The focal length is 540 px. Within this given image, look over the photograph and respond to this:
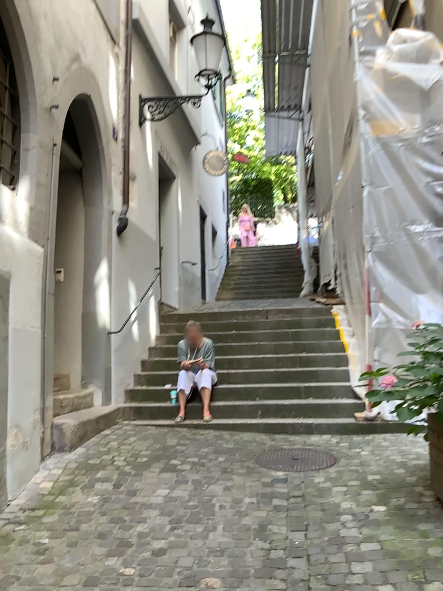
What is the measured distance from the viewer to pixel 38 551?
9.46 feet

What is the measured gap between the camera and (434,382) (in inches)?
105

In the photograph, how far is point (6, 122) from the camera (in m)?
4.14

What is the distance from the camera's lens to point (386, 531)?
9.41ft

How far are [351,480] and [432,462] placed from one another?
2.59 feet

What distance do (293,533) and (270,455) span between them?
1.55m

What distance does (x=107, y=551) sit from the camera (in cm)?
283

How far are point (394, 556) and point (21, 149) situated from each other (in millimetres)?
3729

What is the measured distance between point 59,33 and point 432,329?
359cm

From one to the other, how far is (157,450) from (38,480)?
103 centimetres

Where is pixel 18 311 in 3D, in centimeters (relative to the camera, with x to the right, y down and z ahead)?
(-144, 11, 386)

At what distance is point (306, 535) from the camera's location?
9.54 ft

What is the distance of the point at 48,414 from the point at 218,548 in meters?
2.22

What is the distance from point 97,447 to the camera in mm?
4661

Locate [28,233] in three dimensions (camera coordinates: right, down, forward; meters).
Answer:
(-1.47, -0.47, 4.14)

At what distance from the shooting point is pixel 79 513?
11.0ft

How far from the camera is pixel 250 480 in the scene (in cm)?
387

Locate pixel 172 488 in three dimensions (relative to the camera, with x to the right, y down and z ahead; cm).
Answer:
(-34, 134, 373)
